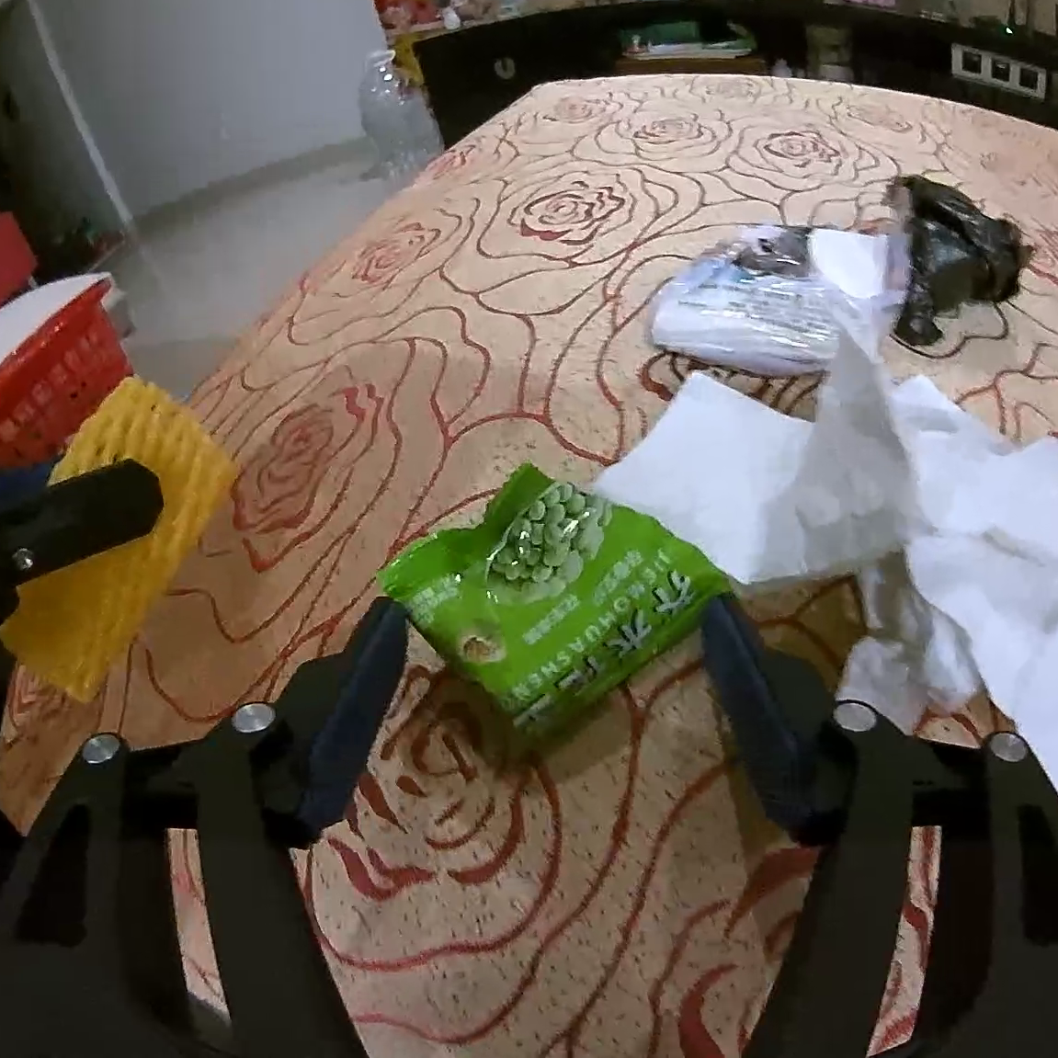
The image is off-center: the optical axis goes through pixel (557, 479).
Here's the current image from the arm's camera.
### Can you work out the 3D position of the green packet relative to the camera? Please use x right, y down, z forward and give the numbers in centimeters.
(-0.1, 2.7, 11.3)

